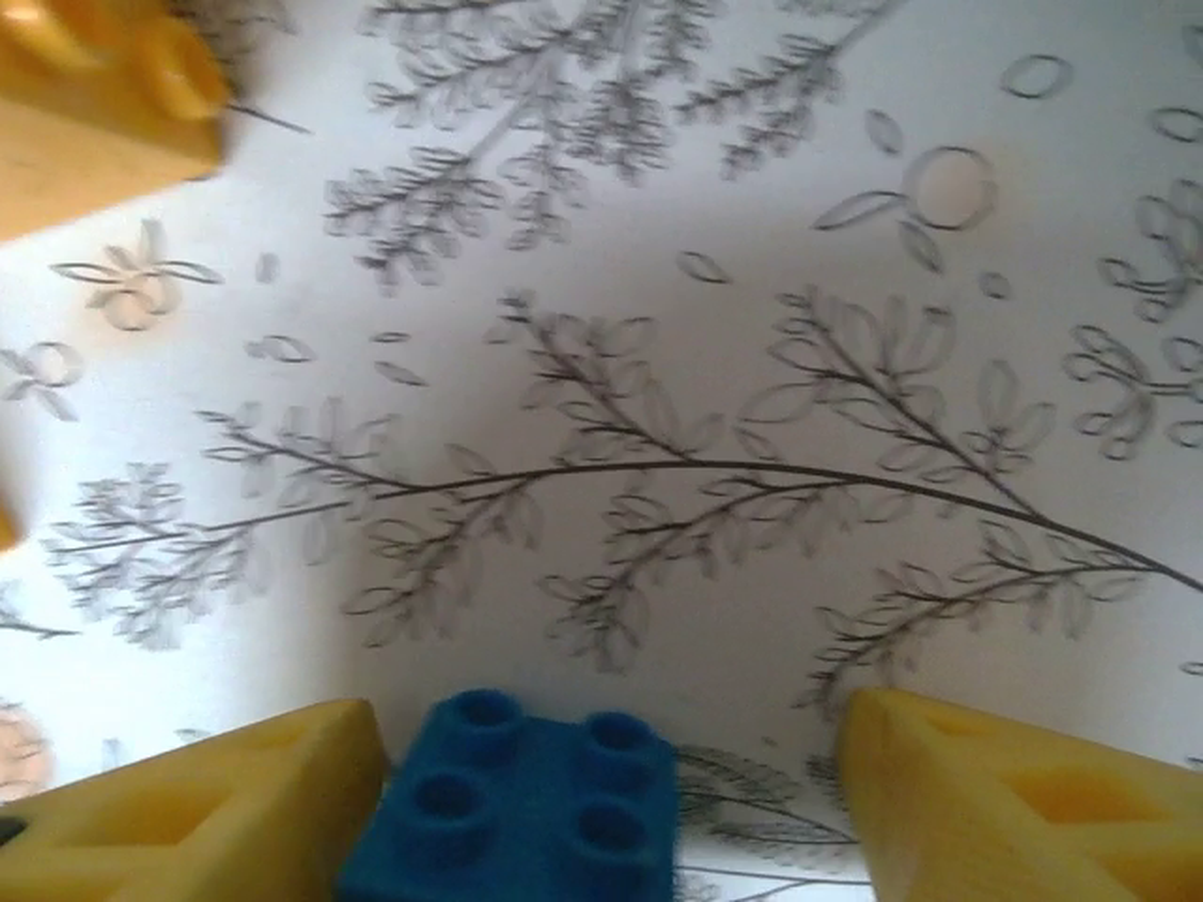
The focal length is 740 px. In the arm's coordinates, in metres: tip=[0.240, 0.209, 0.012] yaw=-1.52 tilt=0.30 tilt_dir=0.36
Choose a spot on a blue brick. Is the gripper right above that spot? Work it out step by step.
Blue brick: pixel (512, 799)
Spot straight below the gripper: (616, 730)
Error right in the picture ≈ -0.011 m
Error up in the picture ≈ -0.001 m
Picture right, in the arm's axes = (cos(yaw), sin(yaw)) = (cos(-1.52), sin(-1.52)) = (0.051, -0.999)
Picture up, in the arm's axes = (-sin(yaw), cos(yaw)) = (0.999, 0.051)
Move = error right * picture right + error up * picture up = -0.011 * (0.051, -0.999) + (-0.001) * (0.999, 0.051) = (-0.002, 0.011) m
Target = tip + move = (0.240, 0.209) + (-0.002, 0.011) = (0.238, 0.220) m
Length of the move = sqrt((-0.002)^2 + 0.011^2) = 0.011 m
Lined up (within 0.02 m)? 0.011 < 0.02, so yes
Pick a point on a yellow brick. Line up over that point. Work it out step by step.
Yellow brick: pixel (94, 104)
Spot straight below the gripper: (616, 730)
Error right in the picture ≈ -0.046 m
Error up in the picture ≈ 0.072 m
Picture right, in the arm's axes = (cos(yaw), sin(yaw)) = (cos(-1.52), sin(-1.52)) = (0.051, -0.999)
Picture up, in the arm's axes = (-sin(yaw), cos(yaw)) = (0.999, 0.051)
Move = error right * picture right + error up * picture up = -0.046 * (0.051, -0.999) + 0.072 * (0.999, 0.051) = (0.070, 0.050) m
Target = tip + move = (0.240, 0.209) + (0.070, 0.050) = (0.310, 0.259) m
Length of the move = sqrt(0.070^2 + 0.050^2) = 0.086 m
Lined up already (within 0.02 m)? 0.086 >= 0.02, so no
